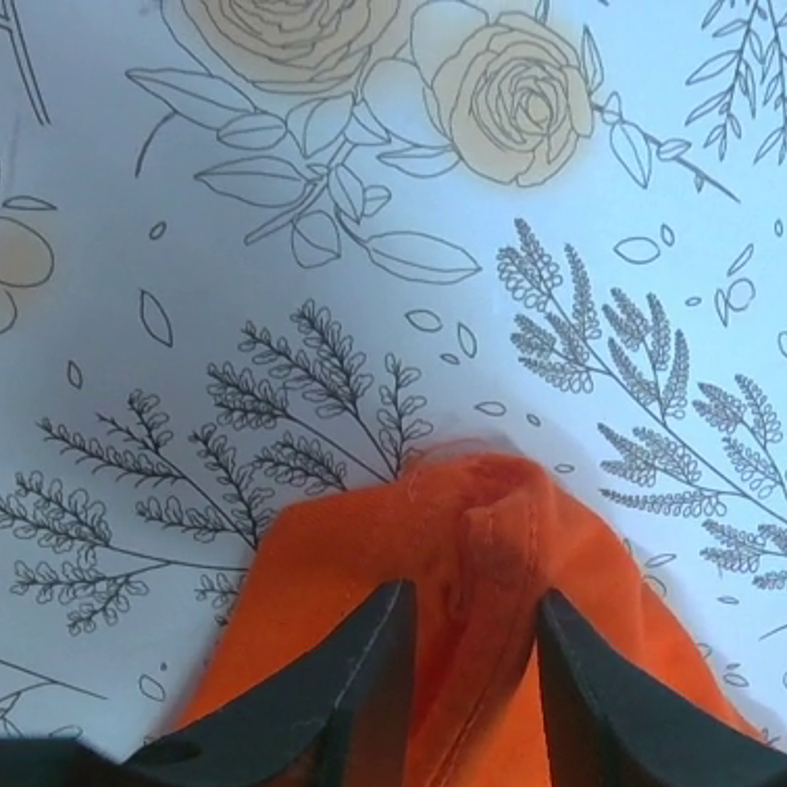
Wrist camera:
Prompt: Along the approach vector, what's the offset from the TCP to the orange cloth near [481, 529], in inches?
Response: ~0.3 inches

